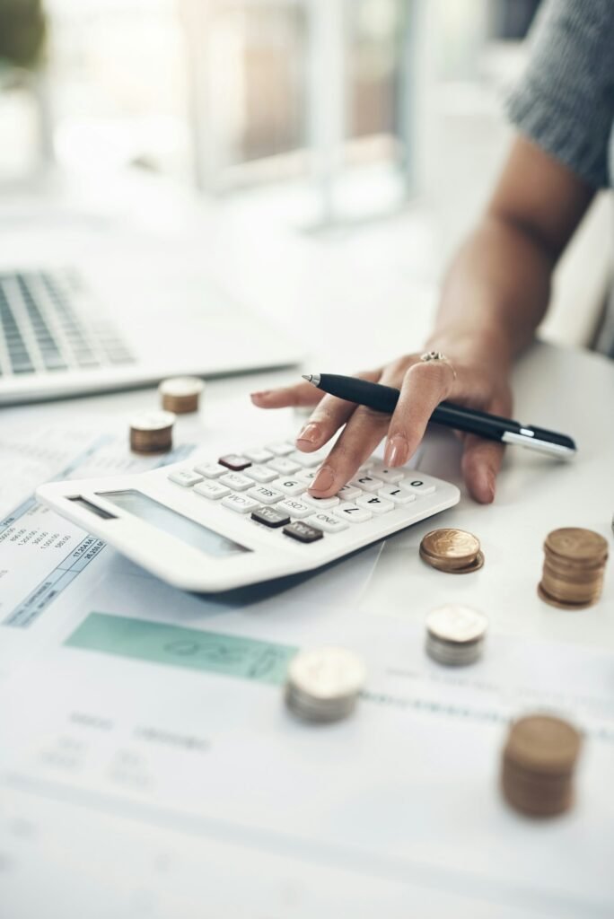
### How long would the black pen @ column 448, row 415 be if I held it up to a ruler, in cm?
13.2 centimeters

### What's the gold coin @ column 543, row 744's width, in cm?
2.3 centimeters

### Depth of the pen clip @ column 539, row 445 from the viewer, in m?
0.628 meters

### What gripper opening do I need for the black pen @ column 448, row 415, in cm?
1.1 centimeters

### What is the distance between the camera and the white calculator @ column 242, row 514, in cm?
54.4 centimeters

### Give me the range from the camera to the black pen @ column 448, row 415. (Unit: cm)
62.0 centimeters

